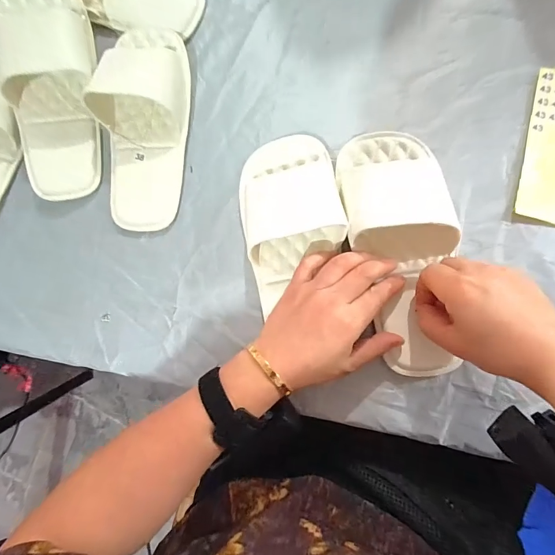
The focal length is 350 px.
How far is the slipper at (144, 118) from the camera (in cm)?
38.2
